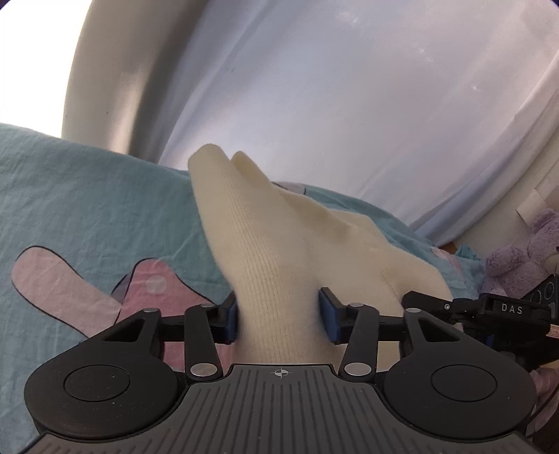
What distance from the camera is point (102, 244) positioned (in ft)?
0.462

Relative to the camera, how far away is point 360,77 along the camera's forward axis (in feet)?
0.919

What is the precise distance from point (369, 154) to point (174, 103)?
0.973 feet

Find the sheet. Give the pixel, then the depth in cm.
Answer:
(87, 196), 15.3 cm

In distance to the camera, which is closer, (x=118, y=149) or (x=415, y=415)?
(x=415, y=415)

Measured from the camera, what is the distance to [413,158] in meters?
0.413

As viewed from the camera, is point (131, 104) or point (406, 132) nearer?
point (131, 104)

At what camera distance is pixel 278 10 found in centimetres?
19.5

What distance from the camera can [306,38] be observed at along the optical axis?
227mm

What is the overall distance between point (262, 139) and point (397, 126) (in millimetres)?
210

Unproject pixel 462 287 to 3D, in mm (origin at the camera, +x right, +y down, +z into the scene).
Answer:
(304, 95, 355)

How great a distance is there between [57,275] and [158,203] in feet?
0.320

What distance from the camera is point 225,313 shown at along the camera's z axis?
4.19 inches

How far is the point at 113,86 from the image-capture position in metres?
0.194

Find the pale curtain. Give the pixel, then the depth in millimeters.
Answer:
(349, 105), 312 millimeters

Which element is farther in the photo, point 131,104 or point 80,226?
point 131,104

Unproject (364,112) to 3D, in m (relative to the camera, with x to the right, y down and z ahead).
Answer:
(0.117, -0.164, 0.327)

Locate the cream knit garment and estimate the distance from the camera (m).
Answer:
(273, 265), 0.135 m

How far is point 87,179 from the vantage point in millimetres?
160

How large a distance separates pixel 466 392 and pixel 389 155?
0.418m
